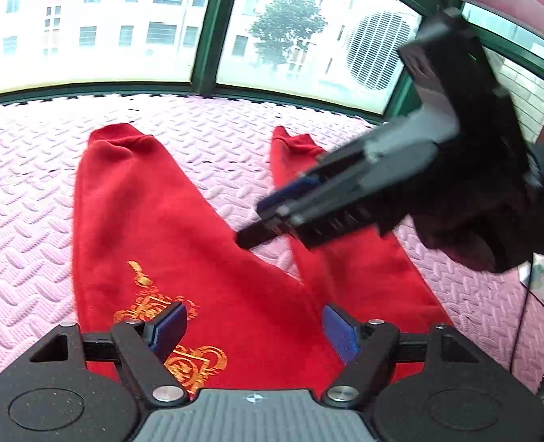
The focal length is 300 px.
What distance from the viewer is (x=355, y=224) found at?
5.60 inches

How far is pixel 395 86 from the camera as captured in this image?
0.829 m

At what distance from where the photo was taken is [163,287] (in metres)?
0.206

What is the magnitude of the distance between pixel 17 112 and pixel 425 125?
60.0 centimetres

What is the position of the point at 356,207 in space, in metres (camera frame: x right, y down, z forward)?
(0.040, -0.007, 0.138)

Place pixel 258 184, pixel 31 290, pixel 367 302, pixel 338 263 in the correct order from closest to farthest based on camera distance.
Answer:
1. pixel 31 290
2. pixel 367 302
3. pixel 338 263
4. pixel 258 184

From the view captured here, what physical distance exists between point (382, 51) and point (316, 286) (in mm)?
792

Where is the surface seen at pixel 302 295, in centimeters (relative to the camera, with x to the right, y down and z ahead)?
(2.4, 5.8, 22.9)

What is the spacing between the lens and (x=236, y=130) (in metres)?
0.477

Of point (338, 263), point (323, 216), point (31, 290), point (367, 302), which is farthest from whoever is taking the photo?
point (338, 263)

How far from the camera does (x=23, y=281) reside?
171mm

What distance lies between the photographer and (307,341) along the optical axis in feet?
0.673

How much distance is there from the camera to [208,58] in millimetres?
546

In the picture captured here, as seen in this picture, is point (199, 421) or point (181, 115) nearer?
point (199, 421)

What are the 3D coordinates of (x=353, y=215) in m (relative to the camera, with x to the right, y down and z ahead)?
(0.039, -0.003, 0.141)

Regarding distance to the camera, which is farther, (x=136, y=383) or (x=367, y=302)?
(x=367, y=302)

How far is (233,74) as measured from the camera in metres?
0.632

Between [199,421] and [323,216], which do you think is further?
[323,216]

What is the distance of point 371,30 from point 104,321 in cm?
87.0

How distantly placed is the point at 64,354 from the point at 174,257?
0.159 metres

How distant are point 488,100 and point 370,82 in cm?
79.9

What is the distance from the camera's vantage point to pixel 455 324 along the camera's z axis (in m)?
0.264

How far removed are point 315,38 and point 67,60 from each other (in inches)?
22.47
